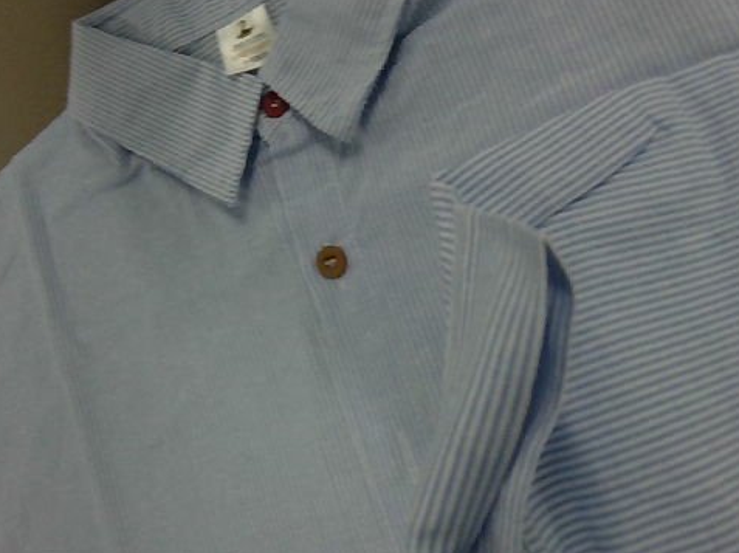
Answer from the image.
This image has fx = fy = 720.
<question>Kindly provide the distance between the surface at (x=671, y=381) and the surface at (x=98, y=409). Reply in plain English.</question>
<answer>Around 9.6in, point to point.</answer>
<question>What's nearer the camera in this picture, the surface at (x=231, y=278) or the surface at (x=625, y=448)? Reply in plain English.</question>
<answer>The surface at (x=625, y=448), by the look of it.</answer>
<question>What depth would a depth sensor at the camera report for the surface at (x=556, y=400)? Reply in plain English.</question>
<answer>Its depth is about 6.3in.</answer>
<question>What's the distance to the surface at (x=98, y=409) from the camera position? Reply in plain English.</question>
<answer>13.0in.</answer>
